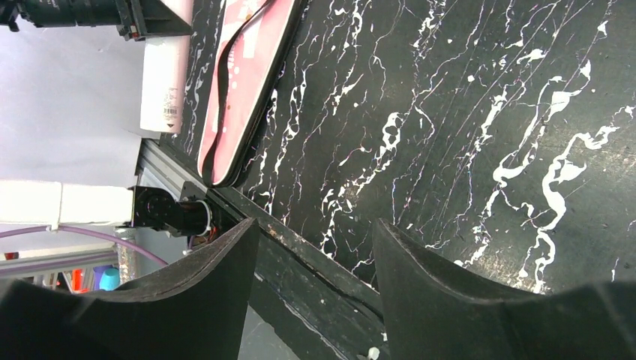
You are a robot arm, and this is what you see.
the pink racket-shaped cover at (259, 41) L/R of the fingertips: Left
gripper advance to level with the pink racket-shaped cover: 16.2 inches
